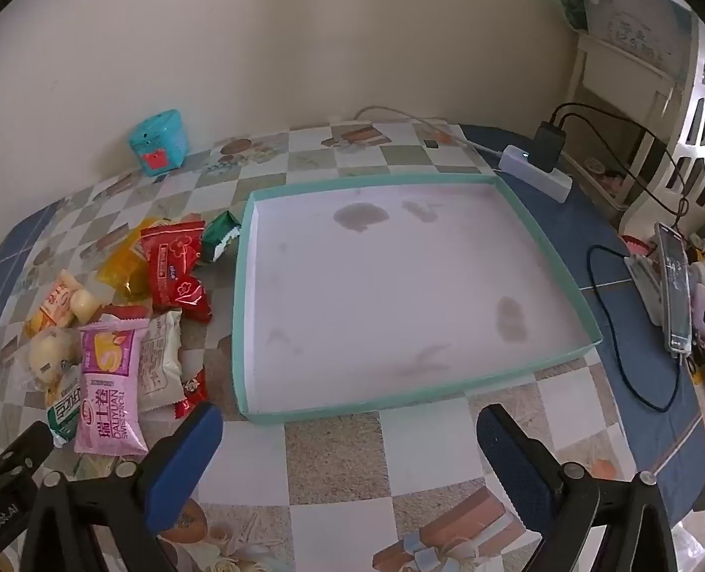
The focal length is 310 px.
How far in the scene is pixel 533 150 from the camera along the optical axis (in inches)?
13.90

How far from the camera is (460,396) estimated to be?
20.4 cm

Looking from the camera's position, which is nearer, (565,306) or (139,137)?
(565,306)

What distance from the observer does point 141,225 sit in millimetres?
257

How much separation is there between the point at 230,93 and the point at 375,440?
52.2 cm

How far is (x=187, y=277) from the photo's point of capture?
220mm

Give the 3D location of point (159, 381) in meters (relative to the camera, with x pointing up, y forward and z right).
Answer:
(-0.069, 0.190, -0.146)

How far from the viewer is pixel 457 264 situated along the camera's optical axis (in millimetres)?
279

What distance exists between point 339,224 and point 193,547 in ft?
1.030

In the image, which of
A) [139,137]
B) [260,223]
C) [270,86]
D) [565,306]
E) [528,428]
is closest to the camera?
[528,428]

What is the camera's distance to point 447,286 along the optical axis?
0.859 feet

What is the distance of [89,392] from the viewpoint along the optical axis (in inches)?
5.69

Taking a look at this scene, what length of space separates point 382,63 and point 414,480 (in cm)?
55.0

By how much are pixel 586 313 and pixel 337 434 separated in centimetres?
23.7

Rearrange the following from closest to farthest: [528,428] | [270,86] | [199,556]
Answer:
[199,556], [528,428], [270,86]

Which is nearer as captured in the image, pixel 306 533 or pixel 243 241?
pixel 306 533

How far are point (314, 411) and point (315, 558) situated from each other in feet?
0.333

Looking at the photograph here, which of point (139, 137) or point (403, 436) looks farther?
point (139, 137)

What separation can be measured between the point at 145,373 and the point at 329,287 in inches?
6.66

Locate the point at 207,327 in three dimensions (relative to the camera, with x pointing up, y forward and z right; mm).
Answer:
(-33, 240, -123)

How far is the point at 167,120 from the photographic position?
0.360m

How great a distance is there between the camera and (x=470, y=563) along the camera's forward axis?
0.124m

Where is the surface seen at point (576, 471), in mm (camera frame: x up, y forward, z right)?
(-46, 53, 59)
